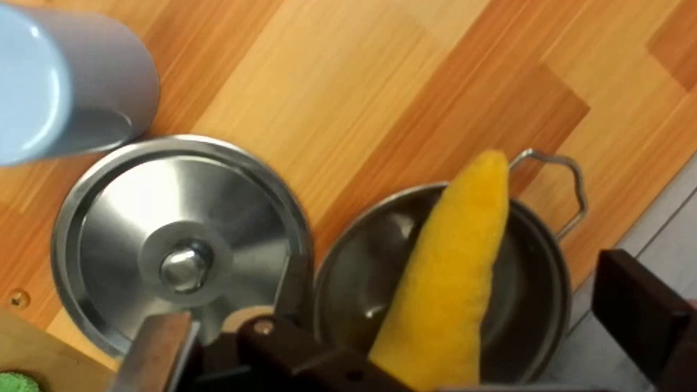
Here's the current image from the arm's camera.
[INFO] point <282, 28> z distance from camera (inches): 7.6
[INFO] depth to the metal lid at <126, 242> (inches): 8.0
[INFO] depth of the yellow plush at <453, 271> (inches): 7.0
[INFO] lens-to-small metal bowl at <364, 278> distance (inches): 8.5
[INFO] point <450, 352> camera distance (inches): 6.9
